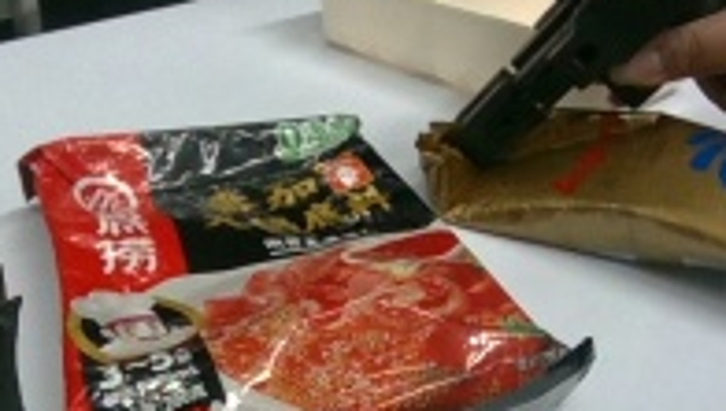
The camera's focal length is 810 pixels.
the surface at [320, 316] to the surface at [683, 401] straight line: 5.0 in
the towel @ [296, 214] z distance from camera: Can't see any towel
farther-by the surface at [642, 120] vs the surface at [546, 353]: 5.3 in
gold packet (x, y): [675, 190]
